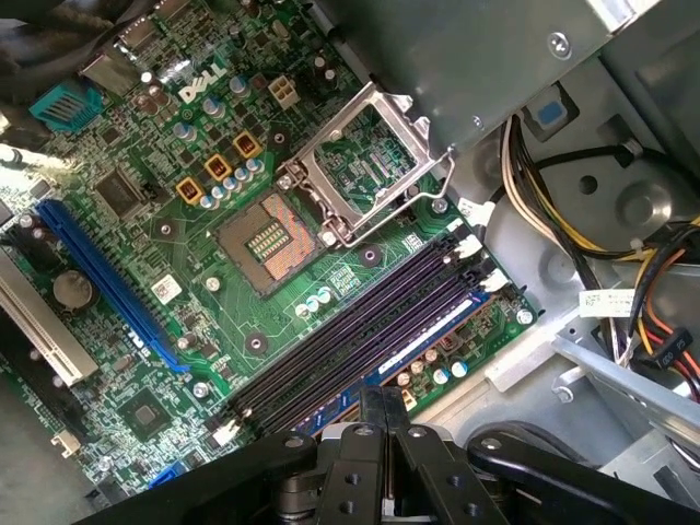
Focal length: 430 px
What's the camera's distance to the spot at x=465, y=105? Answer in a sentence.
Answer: The range from the camera to the spot at x=465, y=105 is 15.1 centimeters.
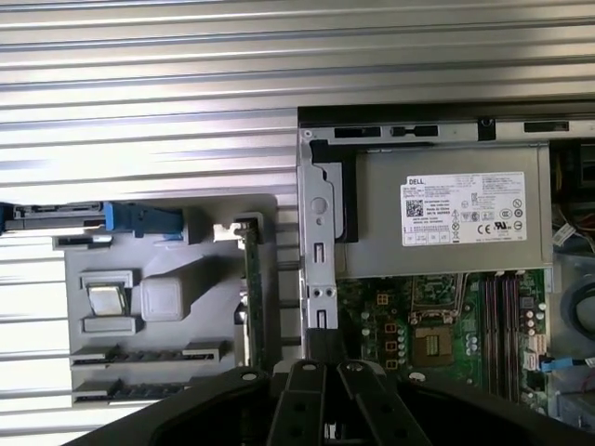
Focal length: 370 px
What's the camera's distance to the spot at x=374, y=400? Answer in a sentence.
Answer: The range from the camera to the spot at x=374, y=400 is 9.5 centimeters.
